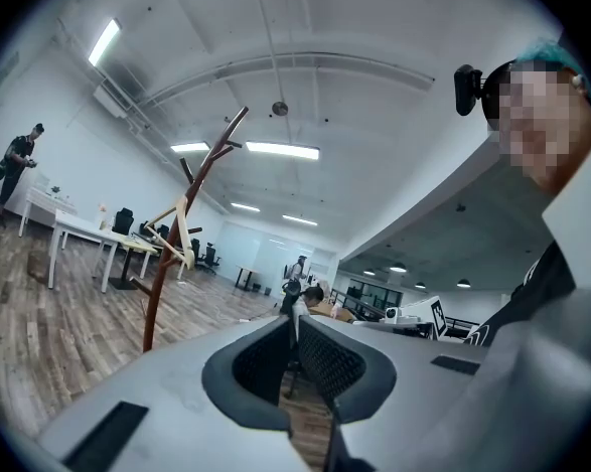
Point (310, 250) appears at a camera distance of 5.49m.
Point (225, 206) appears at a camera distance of 5.49m.
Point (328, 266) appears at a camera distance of 5.44m.
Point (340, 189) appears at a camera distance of 3.93m.
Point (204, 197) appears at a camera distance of 5.03m.
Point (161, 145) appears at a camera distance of 2.83m.
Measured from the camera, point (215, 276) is 5.02m away.
